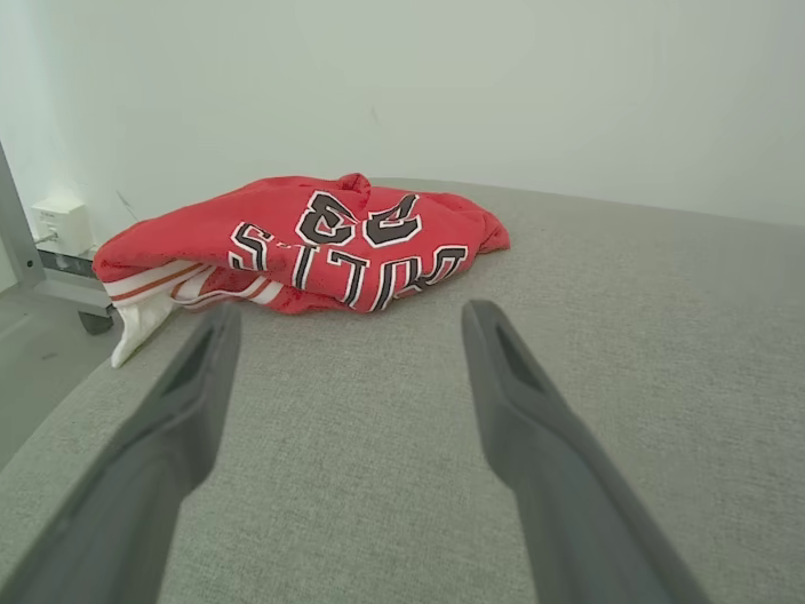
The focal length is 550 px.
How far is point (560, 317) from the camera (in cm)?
33.6
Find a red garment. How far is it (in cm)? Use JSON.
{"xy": [301, 243], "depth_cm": 35.7}
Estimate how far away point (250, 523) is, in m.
0.241
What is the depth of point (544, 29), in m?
0.611
